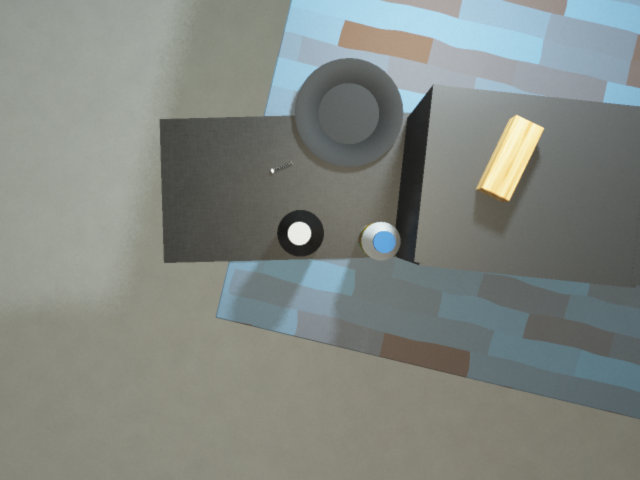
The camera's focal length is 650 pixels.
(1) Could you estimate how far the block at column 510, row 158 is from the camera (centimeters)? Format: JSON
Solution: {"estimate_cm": 76.2}
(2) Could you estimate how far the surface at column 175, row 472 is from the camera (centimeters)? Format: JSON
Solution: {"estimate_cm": 197.9}
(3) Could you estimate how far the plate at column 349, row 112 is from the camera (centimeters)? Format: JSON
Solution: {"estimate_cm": 102.6}
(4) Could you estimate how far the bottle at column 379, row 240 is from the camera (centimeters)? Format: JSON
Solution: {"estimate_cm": 88.3}
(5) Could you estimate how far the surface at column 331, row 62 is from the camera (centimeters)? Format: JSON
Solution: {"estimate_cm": 101.5}
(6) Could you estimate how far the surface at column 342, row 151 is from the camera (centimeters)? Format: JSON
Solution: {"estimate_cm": 102.1}
